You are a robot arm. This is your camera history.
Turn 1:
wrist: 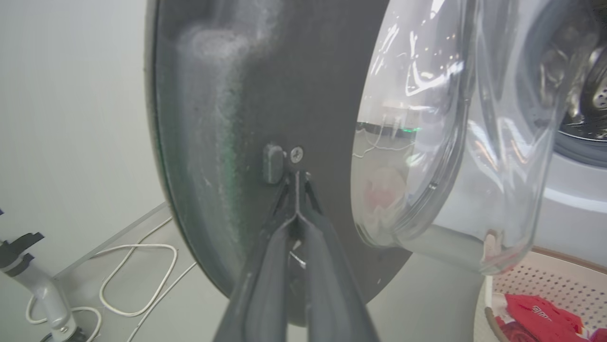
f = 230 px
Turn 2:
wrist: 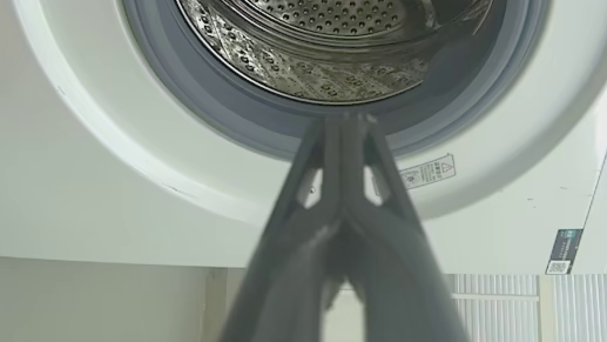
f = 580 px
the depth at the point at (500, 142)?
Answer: ~53 cm
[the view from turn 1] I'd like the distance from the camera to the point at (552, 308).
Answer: ~43 cm
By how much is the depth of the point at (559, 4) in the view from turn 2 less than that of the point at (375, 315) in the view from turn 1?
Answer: 9 cm
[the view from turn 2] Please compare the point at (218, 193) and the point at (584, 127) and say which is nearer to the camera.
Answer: The point at (584, 127)
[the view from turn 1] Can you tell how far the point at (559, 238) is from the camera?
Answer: ~44 cm
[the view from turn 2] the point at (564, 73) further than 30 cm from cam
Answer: Yes
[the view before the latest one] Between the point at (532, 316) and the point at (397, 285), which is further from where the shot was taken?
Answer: The point at (397, 285)
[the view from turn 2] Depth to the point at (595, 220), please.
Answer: ~56 cm
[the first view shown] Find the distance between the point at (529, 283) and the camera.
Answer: ~45 cm
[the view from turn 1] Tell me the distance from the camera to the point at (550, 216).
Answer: ~43 cm
